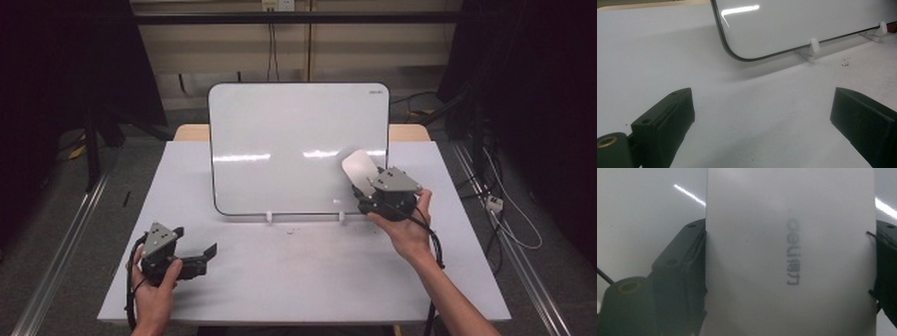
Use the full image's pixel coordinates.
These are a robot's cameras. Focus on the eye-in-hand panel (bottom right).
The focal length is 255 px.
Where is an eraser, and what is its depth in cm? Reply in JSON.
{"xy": [788, 197], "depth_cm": 8.8}
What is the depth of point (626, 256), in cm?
16.4
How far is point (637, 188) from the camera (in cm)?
16.7
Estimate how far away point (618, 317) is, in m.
0.054
